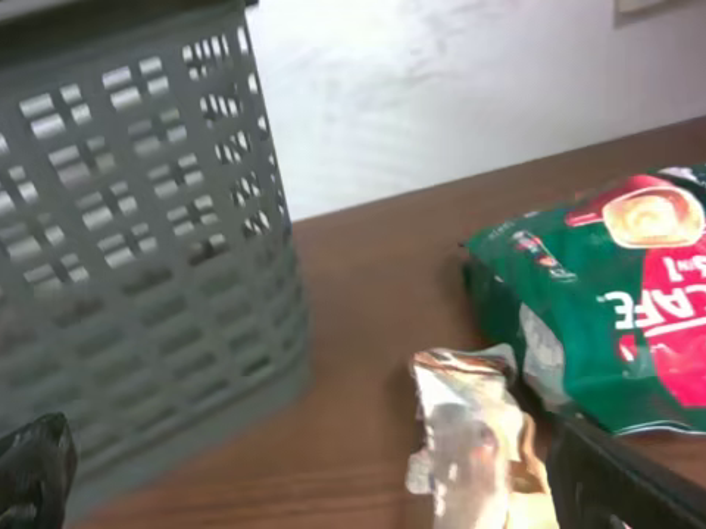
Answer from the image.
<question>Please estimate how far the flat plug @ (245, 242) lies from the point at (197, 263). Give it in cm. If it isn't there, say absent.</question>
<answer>absent</answer>
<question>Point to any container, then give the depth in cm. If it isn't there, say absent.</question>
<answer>(68, 250), 21.8 cm</answer>
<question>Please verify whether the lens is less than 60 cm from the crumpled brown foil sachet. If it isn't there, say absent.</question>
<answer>Yes.</answer>
